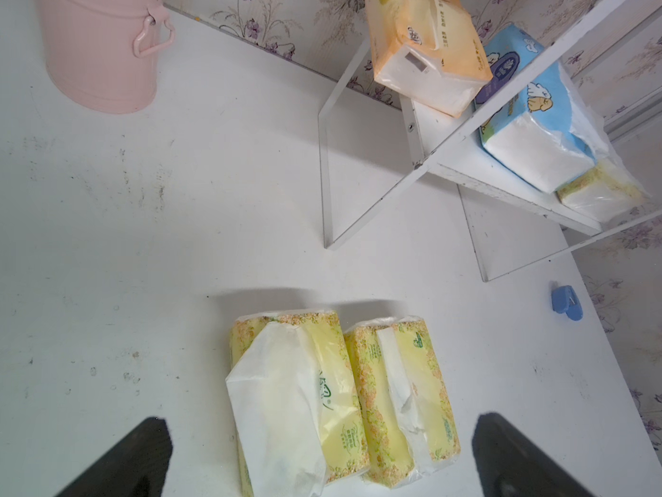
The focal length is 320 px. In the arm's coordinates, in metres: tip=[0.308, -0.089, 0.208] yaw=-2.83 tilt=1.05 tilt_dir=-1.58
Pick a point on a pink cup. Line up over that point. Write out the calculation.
Pink cup: at (100, 31)
Going straight down, the gripper lands at: (200, 434)
Offset right in the picture ≈ -0.135 m
Offset up in the picture ≈ 0.258 m
Picture right, in the arm's axes = (cos(yaw), sin(yaw)) = (cos(-2.83), sin(-2.83)) = (-0.952, -0.307)
Picture up, in the arm's axes = (-sin(yaw), cos(yaw)) = (0.307, -0.952)
Move = offset right × picture right + offset up × picture up = -0.135 × (-0.952, -0.307) + 0.258 × (0.307, -0.952) = (0.208, -0.204) m
Goal = tip + move = (0.308, -0.089) + (0.208, -0.204) = (0.516, -0.293) m
Length of the move = √(0.208² + (-0.204)²) = 0.291 m
Already lined up (within 0.02 m)? 0.291 ≥ 0.02, so no
